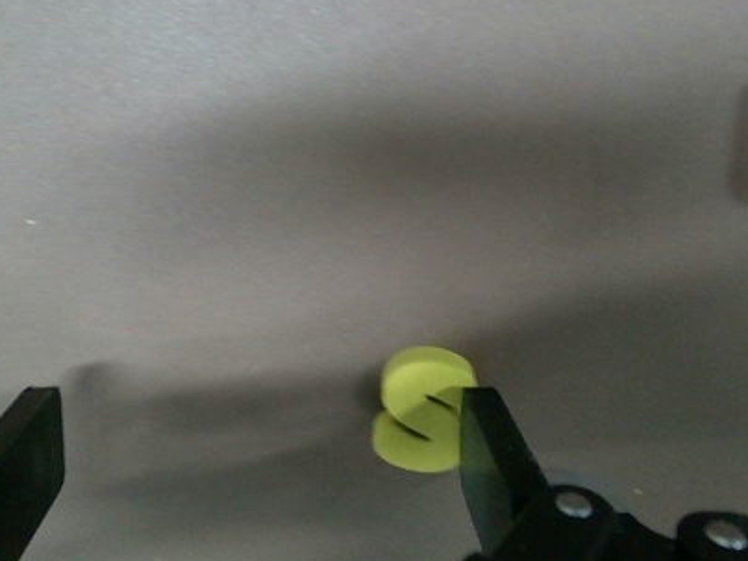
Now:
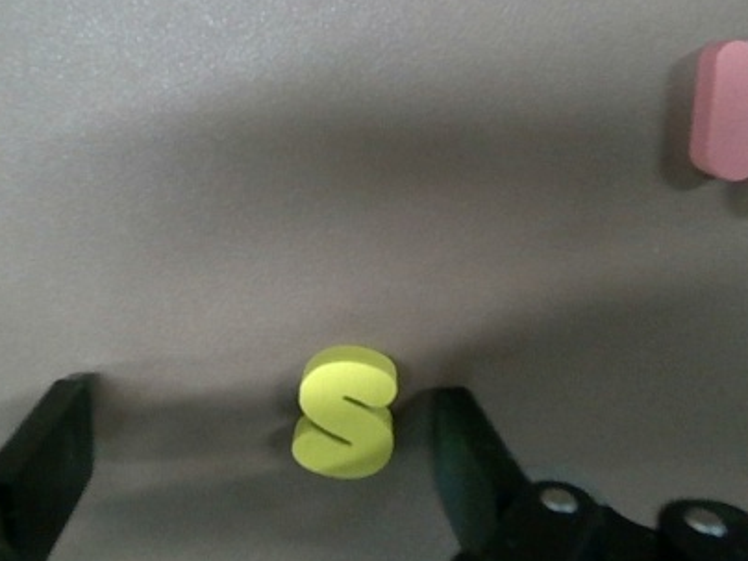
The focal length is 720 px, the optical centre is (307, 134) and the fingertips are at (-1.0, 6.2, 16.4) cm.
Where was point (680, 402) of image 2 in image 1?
[739, 401]
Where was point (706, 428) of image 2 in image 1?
out of view
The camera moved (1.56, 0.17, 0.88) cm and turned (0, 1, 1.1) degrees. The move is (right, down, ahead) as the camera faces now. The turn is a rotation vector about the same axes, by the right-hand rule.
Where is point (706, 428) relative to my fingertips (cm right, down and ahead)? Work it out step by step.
Same point in image 1: out of view, so can't triangulate
Depth by eye ≈ 14.5 cm
Right of the camera = (x - centre x) × depth / focal length = (706 - 307) × 14.5 / 720 = 8.0 cm
Down from the camera = (y - centre y) × depth / focal length = (428 - 134) × 14.5 / 720 = 5.9 cm
From the fingertips = (right, down, depth) - fingertips = (8.0, 5.9, 14.5) - (-1.0, 6.2, 16.4) = (9.0, -0.3, -1.9) cm
Between the fingers? no
